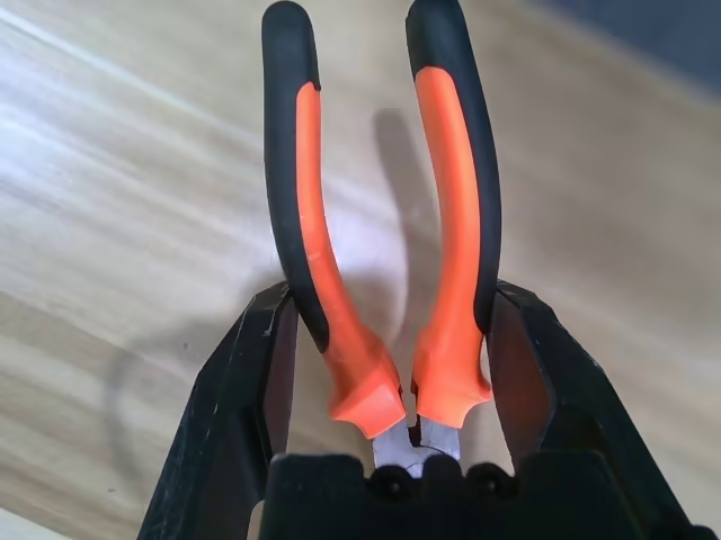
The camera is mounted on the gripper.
Depth reading at the spot at pixel x=196, y=167 (centimetres)? Answer: Around 14.9cm.
depth of the spot at pixel x=305, y=132
Measure in centimetres. Answer: Looks like 9.8cm.
Give a pixel on the orange-and-black pliers, and its distance along the optical axis in centimetres. Answer: x=450, y=226, 10.1cm
